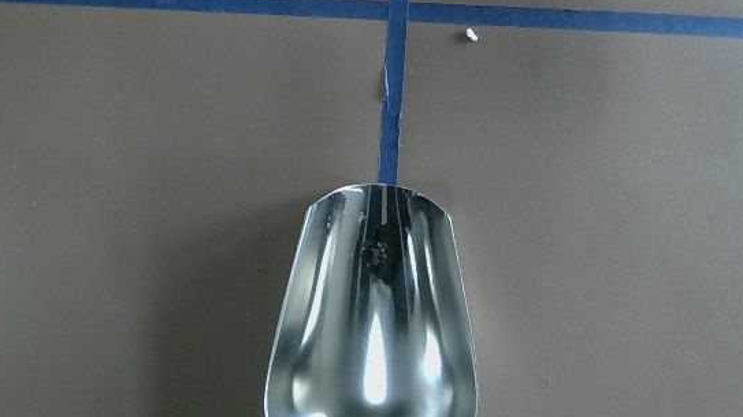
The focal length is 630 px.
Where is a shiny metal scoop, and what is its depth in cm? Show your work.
Location: (372, 387)
Edges: (274, 345), (471, 345)
Size in the image = 471 - 274 = 197 px
True size ≈ 9.4 cm
Distance from the camera = focal length * true size / size in the image = 630 * 9.4 / 197 = 30.1 cm
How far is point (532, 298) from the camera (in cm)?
32.4
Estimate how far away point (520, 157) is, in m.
0.323
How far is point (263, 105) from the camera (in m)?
0.327
